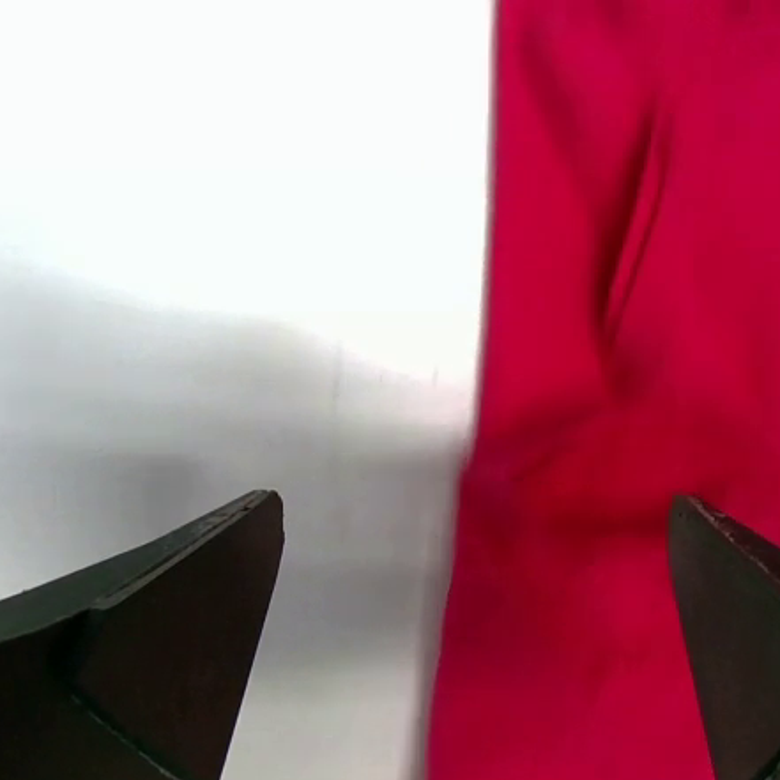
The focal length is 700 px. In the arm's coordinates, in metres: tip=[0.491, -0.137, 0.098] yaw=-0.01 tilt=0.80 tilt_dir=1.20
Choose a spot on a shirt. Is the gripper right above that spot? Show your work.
Shirt: pixel (722, 354)
Where the gripper would land: (394, 447)
Offset right in the image: about 0.113 m
Offset up in the image: about 0.028 m
Image right, in the arm's axes = (cos(yaw), sin(yaw)) = (cos(-0.01), sin(-0.01)) = (1.000, -0.010)
Image up, in the arm's axes = (-sin(yaw), cos(yaw)) = (0.010, 1.000)
Move = offset right * image right + offset up * image up = 0.113 * (1.000, -0.010) + 0.028 * (0.010, 1.000) = (0.113, 0.027) m
Goal = tip + move = (0.491, -0.137) + (0.113, 0.027) = (0.604, -0.110) m
Distance to move = sqrt(0.113^2 + 0.027^2) = 0.116 m
Lined up (within 0.02 m)? 0.116 >= 0.02, so no
